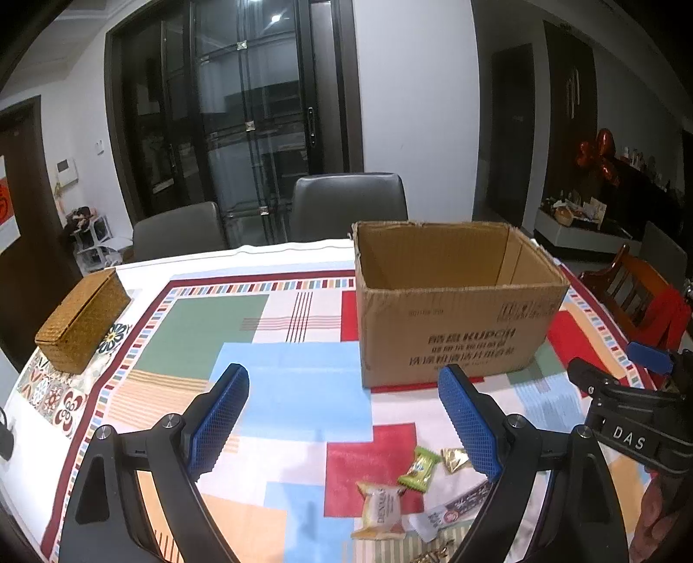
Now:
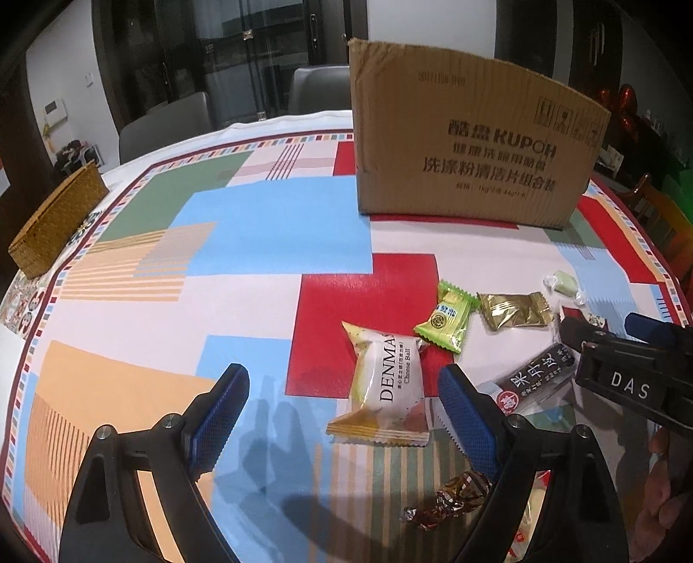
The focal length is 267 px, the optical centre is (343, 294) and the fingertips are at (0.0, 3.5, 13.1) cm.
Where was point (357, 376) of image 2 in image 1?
[365, 509]
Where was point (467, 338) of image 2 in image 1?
[432, 480]
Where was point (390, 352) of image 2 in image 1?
[383, 499]
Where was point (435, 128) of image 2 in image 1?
[419, 341]
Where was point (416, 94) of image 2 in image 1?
[405, 325]
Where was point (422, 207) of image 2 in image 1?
[409, 380]
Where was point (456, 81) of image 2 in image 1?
[437, 312]
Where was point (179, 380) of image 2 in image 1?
[250, 508]
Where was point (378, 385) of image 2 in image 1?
[376, 515]
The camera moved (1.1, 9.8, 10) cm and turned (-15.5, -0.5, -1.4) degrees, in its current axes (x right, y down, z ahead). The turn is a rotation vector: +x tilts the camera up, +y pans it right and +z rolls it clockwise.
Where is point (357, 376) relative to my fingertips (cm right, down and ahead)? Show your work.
Same point in image 1: (365, 509)
Lens distortion: too large to triangulate
Estimated depth ≈ 11.8 cm
Right of the camera = (x - centre x) * depth / focal length = (357 - 343) * 11.8 / 267 = 0.6 cm
Down from the camera = (y - centre y) * depth / focal length = (376 - 294) * 11.8 / 267 = 3.6 cm
Offset = (right, down, depth) - fingertips = (0.6, 3.6, 11.8) - (0.0, 3.5, 13.1) = (0.6, 0.1, -1.3) cm
Would closing now pinch that exact spot? yes
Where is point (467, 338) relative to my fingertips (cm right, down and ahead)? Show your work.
Same point in image 1: (432, 480)
Lens distortion: too large to triangulate
Estimated depth ≈ 15.1 cm
Right of the camera ≈ 7.7 cm
Down from the camera ≈ 2.7 cm
Offset = (right, down, depth) - fingertips = (7.7, 2.7, 15.1) - (0.0, 3.5, 13.1) = (7.7, -0.8, 2.0) cm
Would closing now pinch that exact spot? no
